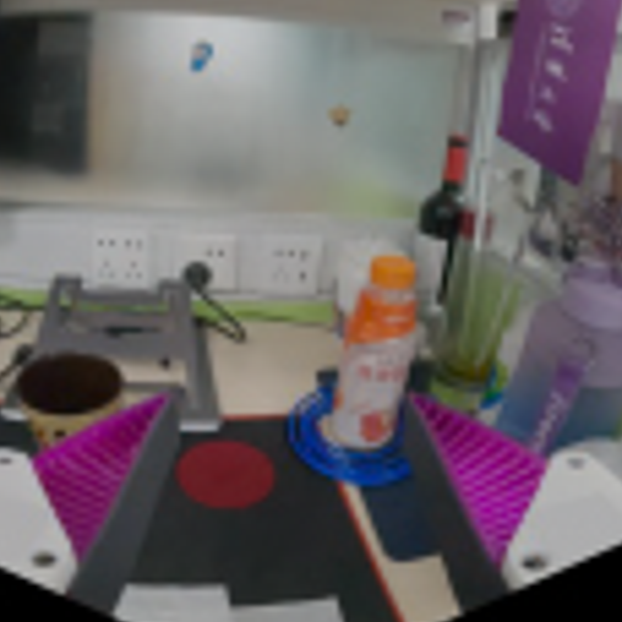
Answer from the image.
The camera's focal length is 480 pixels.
Q1. distance from camera to the point at (471, 242), in mm? A rough figure will do.
A1. I'd estimate 529 mm.

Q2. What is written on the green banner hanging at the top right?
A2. The banner is purple, with white writing.

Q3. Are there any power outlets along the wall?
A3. Yes, there are white power outlets on the wall.

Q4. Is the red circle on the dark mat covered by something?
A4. No, nothing is sitting on the red circle.

Q5. Checking: how far is the point at (471, 242) from the point at (575, 357), in mm? A rough figure will do.
A5. 250 mm or so.

Q6. Find the real distance, not the image one, between the orange-capped bottle near (373, 368) and the point at (351, 461). [mm] A rough figure will do.
A6. I'd say 111 mm.

